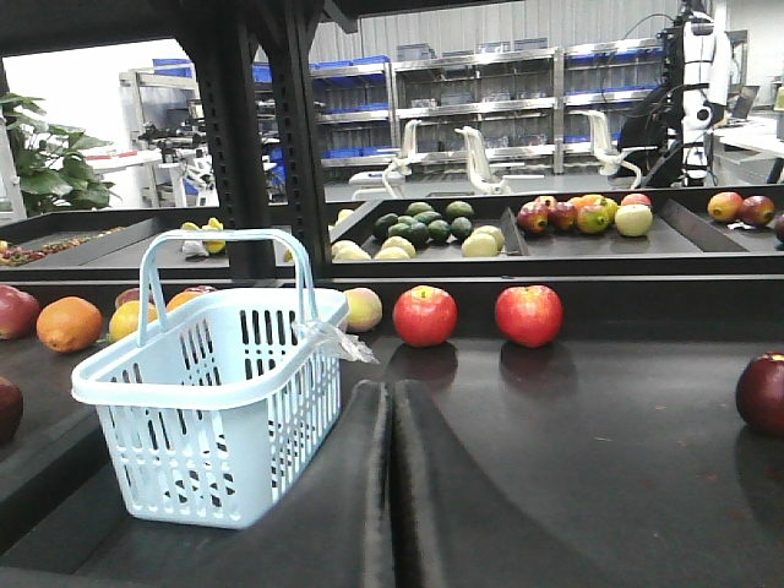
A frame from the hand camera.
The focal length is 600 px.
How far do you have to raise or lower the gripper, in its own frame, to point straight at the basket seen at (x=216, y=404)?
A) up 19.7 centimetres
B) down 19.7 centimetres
B) down 19.7 centimetres
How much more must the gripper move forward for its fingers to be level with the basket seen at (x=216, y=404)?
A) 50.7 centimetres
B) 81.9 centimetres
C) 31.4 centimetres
C) 31.4 centimetres
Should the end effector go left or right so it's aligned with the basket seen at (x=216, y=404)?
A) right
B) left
B) left
